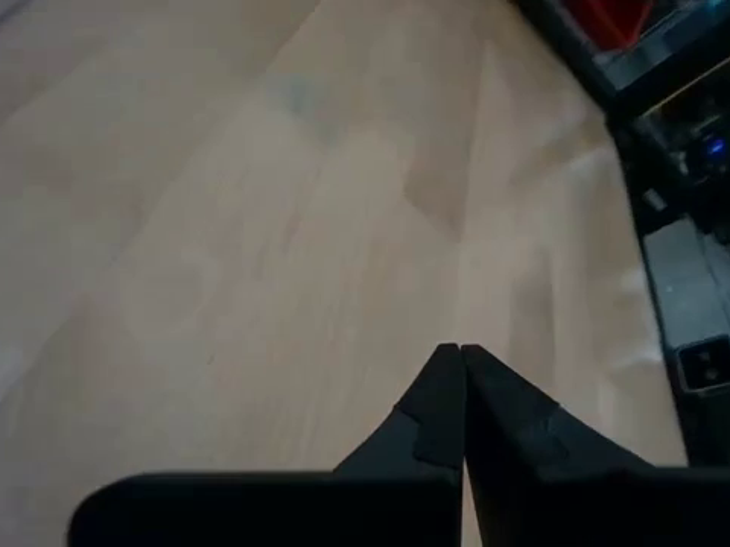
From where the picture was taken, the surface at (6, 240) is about 12.7 cm away.
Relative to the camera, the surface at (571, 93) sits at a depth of 53.7 cm.
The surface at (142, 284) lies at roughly 14.3 cm from the camera.
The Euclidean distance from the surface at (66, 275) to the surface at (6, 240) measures 1.5 cm.
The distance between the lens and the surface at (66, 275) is 13.2 cm.
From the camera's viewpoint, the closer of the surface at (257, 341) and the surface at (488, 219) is the surface at (257, 341).
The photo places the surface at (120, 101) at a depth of 16.4 cm.
